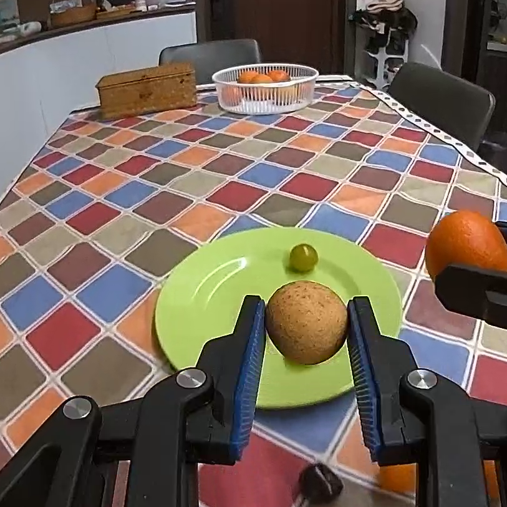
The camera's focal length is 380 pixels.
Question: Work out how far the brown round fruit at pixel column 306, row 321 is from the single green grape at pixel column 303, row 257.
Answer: 271 mm

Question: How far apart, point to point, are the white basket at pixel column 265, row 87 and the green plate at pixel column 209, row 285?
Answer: 597 mm

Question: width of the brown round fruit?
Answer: 25 mm

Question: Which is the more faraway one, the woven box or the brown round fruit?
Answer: The woven box

